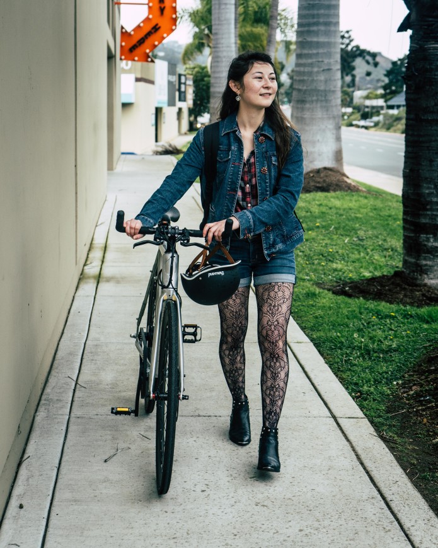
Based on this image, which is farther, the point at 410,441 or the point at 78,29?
the point at 78,29

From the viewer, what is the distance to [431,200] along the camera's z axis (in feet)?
22.1

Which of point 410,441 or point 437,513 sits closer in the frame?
point 437,513

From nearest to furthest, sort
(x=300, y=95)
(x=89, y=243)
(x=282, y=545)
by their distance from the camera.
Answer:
(x=282, y=545) < (x=89, y=243) < (x=300, y=95)

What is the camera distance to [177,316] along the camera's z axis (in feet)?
11.1

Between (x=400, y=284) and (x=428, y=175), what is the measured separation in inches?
44.1

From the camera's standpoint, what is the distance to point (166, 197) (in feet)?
12.2

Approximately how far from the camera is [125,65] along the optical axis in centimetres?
2881

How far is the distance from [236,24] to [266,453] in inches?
1057

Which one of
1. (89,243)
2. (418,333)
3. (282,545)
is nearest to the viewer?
(282,545)

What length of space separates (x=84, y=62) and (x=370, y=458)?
5.98m

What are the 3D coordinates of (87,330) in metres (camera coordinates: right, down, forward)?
(-1.04, 0.45, 5.91)

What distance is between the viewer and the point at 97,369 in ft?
16.6

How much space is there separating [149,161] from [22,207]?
19.7 meters

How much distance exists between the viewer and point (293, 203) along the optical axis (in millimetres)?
3598

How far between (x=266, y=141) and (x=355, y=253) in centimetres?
611

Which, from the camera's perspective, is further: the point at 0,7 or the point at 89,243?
the point at 89,243

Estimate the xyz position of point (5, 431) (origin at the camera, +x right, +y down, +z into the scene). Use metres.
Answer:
(-0.95, 0.70, 3.31)

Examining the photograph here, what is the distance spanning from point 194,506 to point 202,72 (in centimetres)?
6162

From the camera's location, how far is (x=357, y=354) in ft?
18.4

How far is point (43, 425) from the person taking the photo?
411 cm

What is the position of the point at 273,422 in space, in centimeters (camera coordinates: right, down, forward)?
(27, 74, 374)

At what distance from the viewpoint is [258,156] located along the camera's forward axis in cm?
365
